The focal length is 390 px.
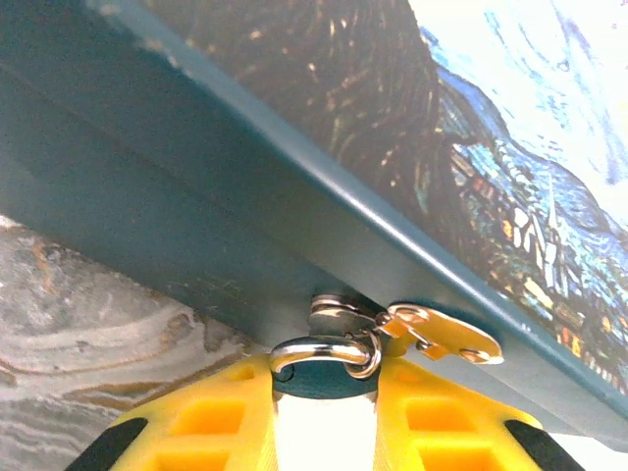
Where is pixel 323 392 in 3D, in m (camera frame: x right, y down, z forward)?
(0.001, 0.034, 0.082)

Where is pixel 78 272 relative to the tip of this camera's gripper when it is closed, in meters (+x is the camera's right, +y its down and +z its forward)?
(-0.061, -0.026, 0.002)

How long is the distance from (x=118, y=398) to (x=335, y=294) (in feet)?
0.21

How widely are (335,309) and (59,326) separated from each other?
0.07 metres

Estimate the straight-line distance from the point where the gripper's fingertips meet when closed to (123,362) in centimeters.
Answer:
5.1

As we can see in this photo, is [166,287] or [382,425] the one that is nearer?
[382,425]

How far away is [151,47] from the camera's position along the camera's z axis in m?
0.03

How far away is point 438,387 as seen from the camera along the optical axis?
74mm

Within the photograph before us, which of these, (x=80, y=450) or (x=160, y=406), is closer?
(x=160, y=406)

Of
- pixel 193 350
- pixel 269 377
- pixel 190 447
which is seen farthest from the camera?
pixel 193 350

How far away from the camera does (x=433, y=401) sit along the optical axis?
0.230ft

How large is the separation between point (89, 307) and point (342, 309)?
6.6cm

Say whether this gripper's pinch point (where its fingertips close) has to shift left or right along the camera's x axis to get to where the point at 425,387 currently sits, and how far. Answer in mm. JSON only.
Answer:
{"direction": "right", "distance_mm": 19}

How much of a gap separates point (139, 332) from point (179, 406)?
1.56 inches

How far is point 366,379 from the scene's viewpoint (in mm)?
83

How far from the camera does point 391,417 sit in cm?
6.4

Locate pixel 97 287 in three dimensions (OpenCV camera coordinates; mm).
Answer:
(-56, 13, 97)

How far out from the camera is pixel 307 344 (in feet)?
0.24

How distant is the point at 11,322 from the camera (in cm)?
8.5

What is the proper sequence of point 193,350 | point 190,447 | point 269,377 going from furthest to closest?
point 193,350, point 269,377, point 190,447

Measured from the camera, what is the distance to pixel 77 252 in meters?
0.09

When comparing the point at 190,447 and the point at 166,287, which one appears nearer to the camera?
the point at 190,447

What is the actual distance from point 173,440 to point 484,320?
0.05 metres

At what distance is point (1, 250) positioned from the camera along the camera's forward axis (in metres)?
0.09

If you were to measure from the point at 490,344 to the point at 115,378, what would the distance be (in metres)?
0.09

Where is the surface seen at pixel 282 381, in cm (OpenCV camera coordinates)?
(-0.8, 3.1, 8.3)
